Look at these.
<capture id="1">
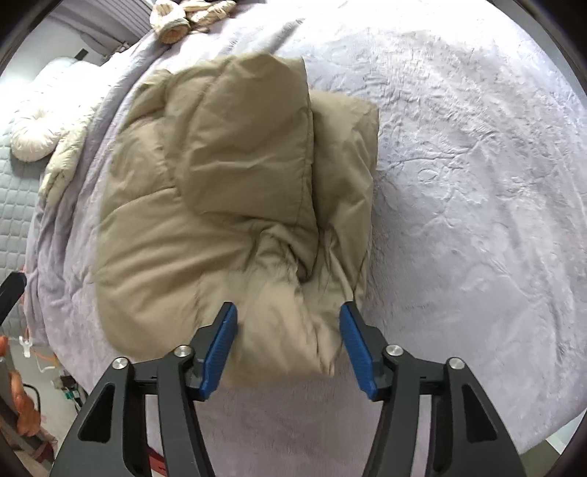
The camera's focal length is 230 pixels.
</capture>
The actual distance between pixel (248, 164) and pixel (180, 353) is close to 9.7 cm.
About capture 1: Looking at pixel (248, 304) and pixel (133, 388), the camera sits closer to pixel (133, 388).
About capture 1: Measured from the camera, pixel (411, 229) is 15.1 cm away.
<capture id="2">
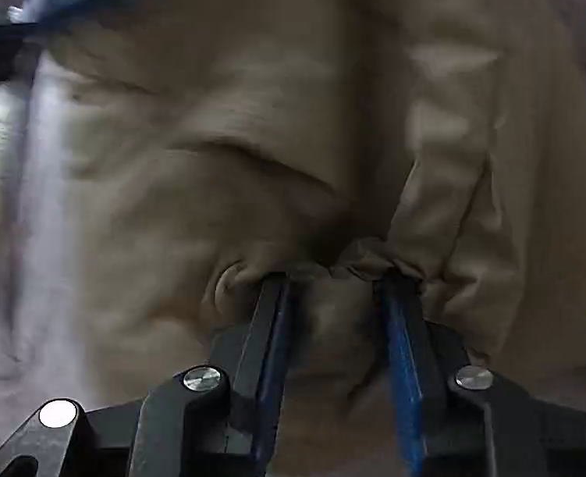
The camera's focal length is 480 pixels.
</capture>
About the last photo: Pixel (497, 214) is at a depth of 11.3 cm.
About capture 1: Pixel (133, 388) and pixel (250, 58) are 15.4 cm apart.
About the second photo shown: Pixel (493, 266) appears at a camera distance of 11.5 cm.
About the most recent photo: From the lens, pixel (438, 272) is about 12.0 cm away.
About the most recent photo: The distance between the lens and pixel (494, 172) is 11.2 cm.
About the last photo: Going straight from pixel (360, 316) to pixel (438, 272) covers 2.4 cm.
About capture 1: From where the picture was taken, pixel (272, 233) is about 12.9 cm away.
